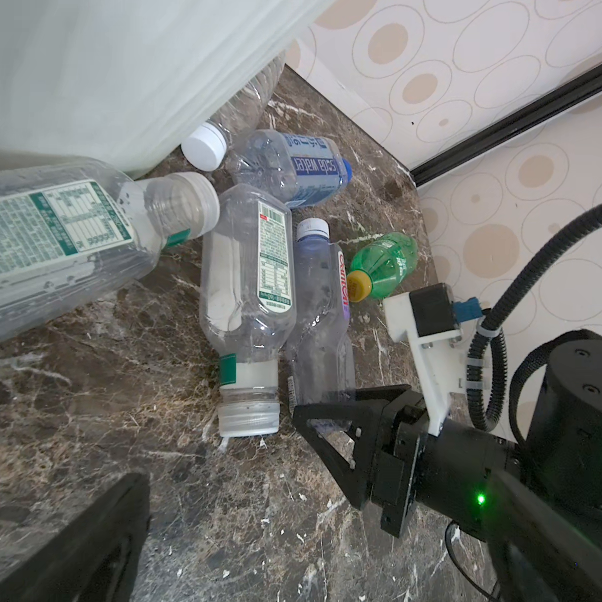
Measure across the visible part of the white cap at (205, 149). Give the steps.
Actual size ~ 3.6 cm
Edges: (191, 164), (223, 132)
Size in the image = sqrt((223 - 191)**2 + (164 - 132)**2) = 45 px
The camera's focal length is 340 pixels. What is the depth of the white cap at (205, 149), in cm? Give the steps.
Depth = focal length * actual size / size in the image = 340 * 3.6 / 45 = 27.2 cm
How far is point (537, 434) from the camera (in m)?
0.171
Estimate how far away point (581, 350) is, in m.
0.171
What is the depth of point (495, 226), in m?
0.687
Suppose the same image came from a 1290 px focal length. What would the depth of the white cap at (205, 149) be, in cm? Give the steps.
Depth = focal length * actual size / size in the image = 1290 * 3.6 / 45 = 103.2 cm
